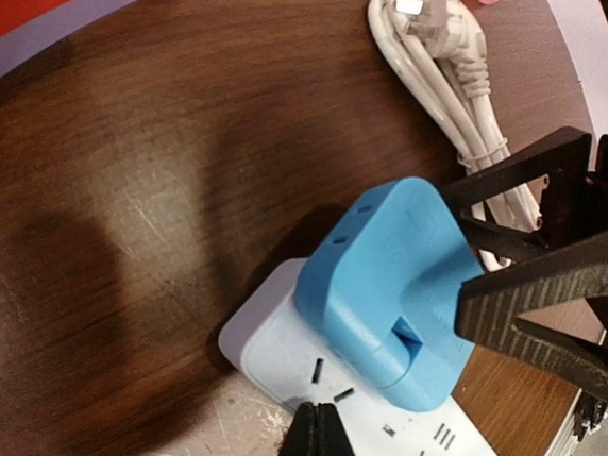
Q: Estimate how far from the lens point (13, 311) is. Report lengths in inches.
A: 3.1 in.
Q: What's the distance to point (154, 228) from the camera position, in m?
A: 0.104 m.
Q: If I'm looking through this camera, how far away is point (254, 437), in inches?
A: 4.5 in.
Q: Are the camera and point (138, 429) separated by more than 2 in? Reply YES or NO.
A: YES.
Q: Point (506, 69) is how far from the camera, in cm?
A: 22.8 cm.
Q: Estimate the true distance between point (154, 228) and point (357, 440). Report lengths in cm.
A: 9.5 cm.
